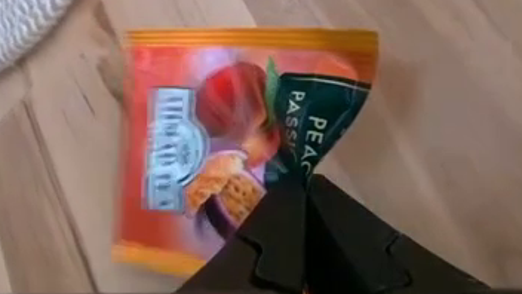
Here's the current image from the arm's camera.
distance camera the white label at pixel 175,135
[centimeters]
12.6
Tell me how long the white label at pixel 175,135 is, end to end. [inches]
1.3
